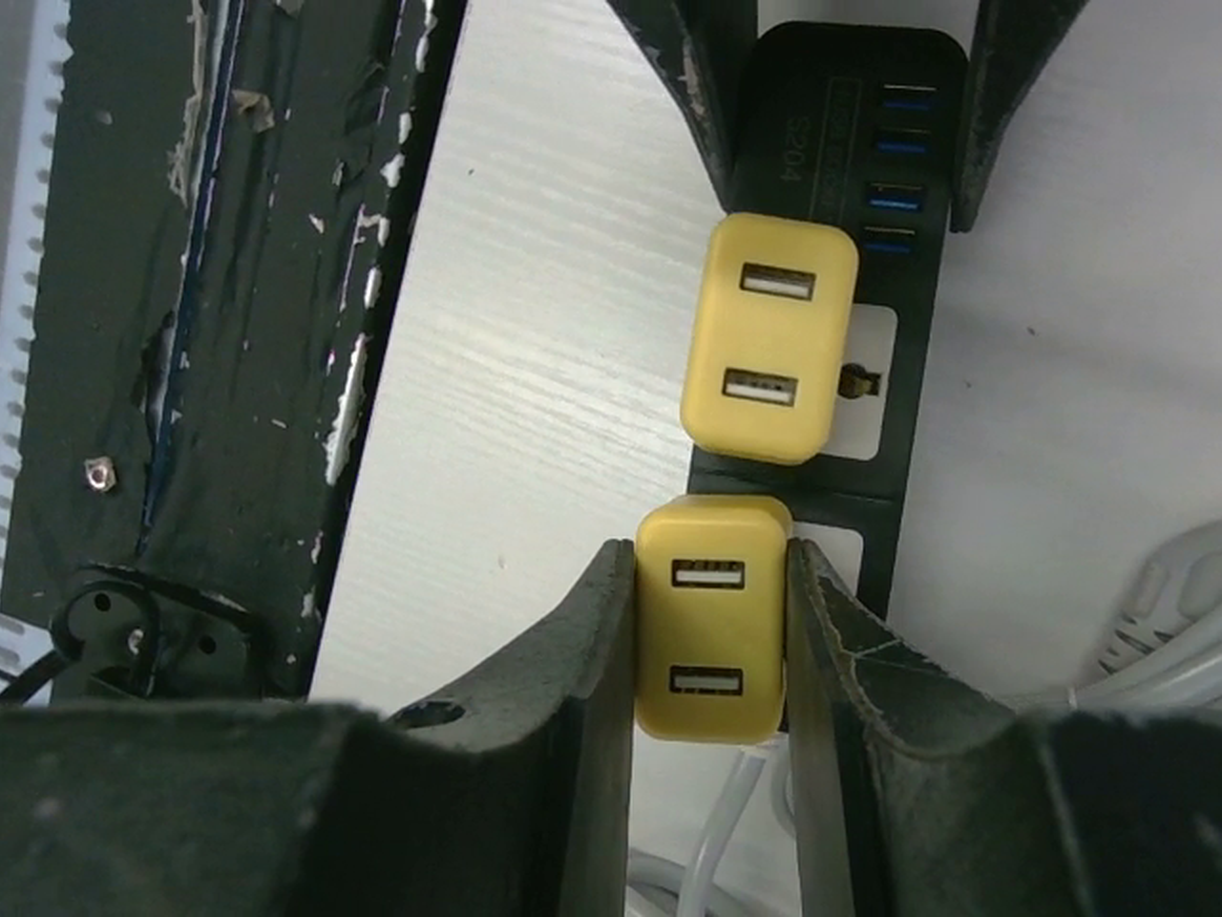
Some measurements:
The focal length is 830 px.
Question: Find the distance between the black power strip at [852, 86] and the yellow plug at [783, 262]. Use cm.
Answer: ~6.5cm.

Question: How long does the yellow plug at [783, 262] measure from end to end, in cm?
Answer: ~4.1cm.

Question: The yellow plug at [783, 262] less wide than 1.1cm? True or false?
Answer: False.

Question: closer to camera: the yellow plug at [783, 262] or the black power strip at [852, 86]?
Answer: The yellow plug.

